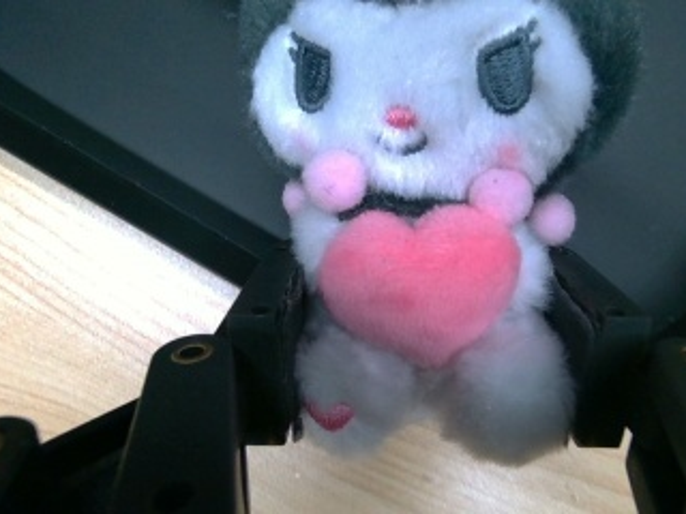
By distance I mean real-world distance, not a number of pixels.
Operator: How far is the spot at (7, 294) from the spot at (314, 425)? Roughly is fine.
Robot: Roughly 12 centimeters in a straight line.
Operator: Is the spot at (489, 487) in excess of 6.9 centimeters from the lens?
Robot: yes
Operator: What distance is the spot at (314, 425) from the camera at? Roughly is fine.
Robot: 8 centimeters, roughly.
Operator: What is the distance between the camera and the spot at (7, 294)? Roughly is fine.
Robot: Depth: 15 centimeters.
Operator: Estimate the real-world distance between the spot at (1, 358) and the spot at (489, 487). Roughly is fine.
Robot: They're about 16 centimeters apart.
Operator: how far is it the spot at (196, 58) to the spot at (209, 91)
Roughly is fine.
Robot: Best guess: 1 centimeter.
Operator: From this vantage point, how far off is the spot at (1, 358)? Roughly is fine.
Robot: I'd say 15 centimeters.
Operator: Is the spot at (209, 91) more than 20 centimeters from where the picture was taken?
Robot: no
